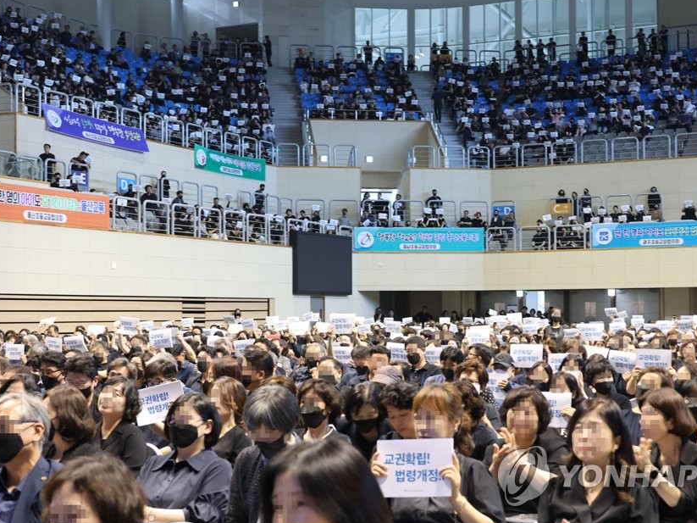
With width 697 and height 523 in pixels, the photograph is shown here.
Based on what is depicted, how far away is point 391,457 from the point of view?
405cm

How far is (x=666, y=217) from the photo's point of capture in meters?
34.5

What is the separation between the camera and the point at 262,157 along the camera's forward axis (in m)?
34.6

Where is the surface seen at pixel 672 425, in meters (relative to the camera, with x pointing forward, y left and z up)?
(4.89, -1.76, -0.89)

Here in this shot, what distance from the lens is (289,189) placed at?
35.5m

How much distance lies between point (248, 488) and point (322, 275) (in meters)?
27.2

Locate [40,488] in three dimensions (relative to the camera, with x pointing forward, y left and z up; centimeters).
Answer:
(435, 146, -107)

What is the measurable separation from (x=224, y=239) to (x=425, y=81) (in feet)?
57.9

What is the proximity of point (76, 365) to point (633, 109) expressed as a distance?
3081cm

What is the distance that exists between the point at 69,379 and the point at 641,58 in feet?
119

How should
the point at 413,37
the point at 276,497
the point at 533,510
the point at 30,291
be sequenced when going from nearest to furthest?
the point at 276,497
the point at 533,510
the point at 30,291
the point at 413,37

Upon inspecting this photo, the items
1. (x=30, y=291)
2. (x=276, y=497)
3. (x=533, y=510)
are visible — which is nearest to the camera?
(x=276, y=497)

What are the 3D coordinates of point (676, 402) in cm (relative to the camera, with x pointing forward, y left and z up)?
(488, -178, -76)

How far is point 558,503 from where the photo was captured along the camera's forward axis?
440cm

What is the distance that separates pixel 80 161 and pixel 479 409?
2096 centimetres

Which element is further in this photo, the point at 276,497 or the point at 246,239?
the point at 246,239

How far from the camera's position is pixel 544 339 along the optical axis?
592 inches

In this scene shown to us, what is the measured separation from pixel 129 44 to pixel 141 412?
36193 mm

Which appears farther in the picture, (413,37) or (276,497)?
(413,37)

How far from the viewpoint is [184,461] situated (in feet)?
16.8

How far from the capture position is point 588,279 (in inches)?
1258

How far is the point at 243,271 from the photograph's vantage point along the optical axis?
29.2 metres

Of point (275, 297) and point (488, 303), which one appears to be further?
point (488, 303)
